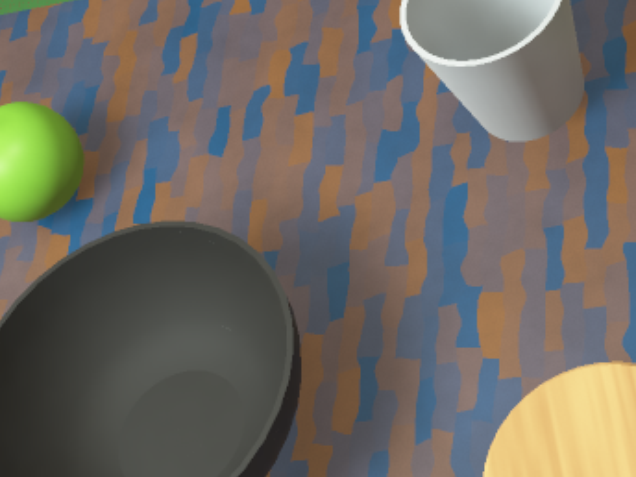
How far does the camera sit from the cup at 490,17?
Answer: 31.4 inches
Checking: how far is the bowl at 132,394 from my camera right now?
Answer: 31.4 inches
the depth at the spot at 137,370?
Answer: 31.6 inches
Between the spot at 244,289 and the cup at 490,17, how far is it?
Answer: 7.1 inches
